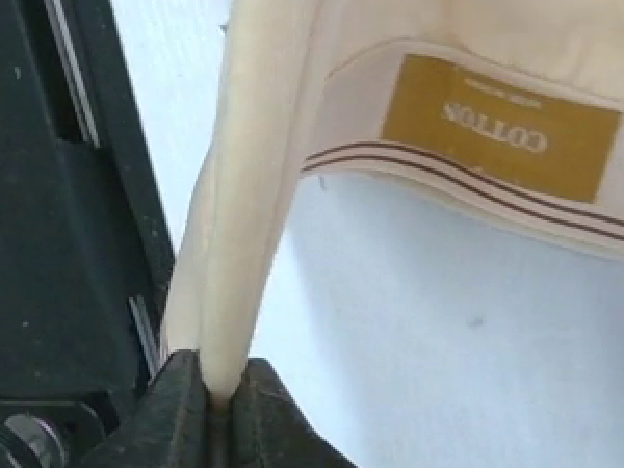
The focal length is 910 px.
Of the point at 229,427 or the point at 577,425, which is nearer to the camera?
the point at 229,427

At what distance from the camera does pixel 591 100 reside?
22.1 cm

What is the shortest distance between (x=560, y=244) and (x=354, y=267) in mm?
58

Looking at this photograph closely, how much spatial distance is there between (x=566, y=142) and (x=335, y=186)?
0.210 ft

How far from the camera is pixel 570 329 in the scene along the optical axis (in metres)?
0.242

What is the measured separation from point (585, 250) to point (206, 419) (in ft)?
0.451

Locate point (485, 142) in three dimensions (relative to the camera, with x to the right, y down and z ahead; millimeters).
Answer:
(43, -23, 230)

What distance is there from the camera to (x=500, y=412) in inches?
10.14

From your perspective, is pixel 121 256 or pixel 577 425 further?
pixel 121 256

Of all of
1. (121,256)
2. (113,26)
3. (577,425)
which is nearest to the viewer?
(577,425)

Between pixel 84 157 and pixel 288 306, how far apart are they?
3.40 inches

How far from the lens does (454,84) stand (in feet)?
0.756

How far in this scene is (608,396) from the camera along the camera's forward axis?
0.243m

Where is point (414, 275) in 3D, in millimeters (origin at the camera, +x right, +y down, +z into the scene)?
(28, 12, 255)

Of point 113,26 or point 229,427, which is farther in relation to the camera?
point 113,26

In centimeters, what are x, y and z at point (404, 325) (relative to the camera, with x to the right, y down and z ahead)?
(2.6, 2.6, 26.2)

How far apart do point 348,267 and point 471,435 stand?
0.198 ft

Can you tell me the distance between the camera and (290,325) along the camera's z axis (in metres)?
0.277

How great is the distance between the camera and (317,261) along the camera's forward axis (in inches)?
10.49

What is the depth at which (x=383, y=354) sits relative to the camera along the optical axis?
0.876 ft

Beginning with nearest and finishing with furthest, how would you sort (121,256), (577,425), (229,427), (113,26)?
(229,427)
(577,425)
(113,26)
(121,256)

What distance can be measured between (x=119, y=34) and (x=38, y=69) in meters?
0.036

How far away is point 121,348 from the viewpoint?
1.028 ft
